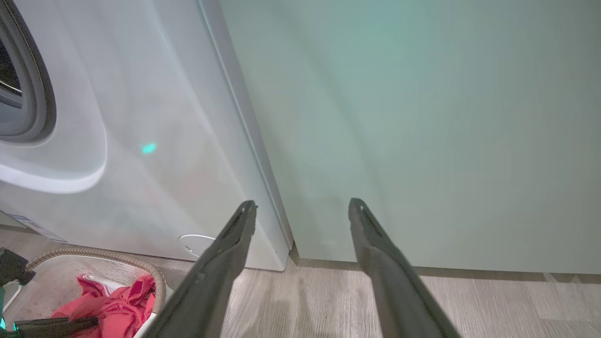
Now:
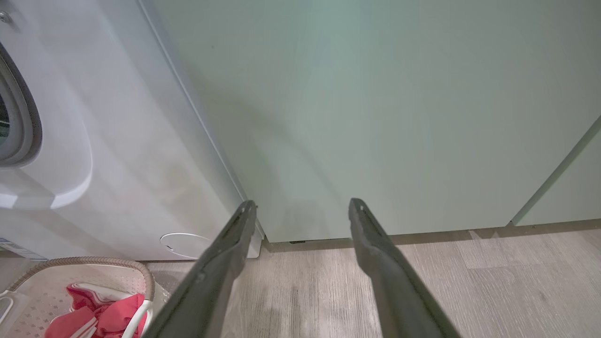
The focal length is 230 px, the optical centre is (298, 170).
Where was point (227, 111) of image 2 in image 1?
[273, 90]
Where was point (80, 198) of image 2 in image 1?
[95, 185]
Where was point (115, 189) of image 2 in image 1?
[131, 179]
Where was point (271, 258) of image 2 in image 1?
[298, 273]
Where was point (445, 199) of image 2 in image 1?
[539, 235]
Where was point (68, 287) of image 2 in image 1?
[79, 277]
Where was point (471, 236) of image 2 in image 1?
[545, 278]
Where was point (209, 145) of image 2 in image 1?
[243, 136]
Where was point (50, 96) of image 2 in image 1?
[61, 62]
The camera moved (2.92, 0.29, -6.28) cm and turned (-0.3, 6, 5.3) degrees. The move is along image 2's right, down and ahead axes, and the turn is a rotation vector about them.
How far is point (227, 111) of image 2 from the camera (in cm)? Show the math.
In image 1: (273, 90)
Lens distortion: small
With the camera's turn undone = (273, 90) rotated by (0.3, -6, -5.3) degrees = (241, 91)
Disparity in y = 91 - 111 = -20 px
Pixels from centre = 91 - 170 = -79 px
Depth = (focal length · move down - pixels from centre · move ahead) / disparity = (230 · 0.29 - (-79) · (-6.28)) / (-20) = (66.7 - 496.12) / (-20) = -429.42 / (-20) = 21.5 cm
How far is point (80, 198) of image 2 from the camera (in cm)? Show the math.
In image 1: (95, 185)
Lens distortion: too large to triangulate
Depth ≈ 32.2 cm
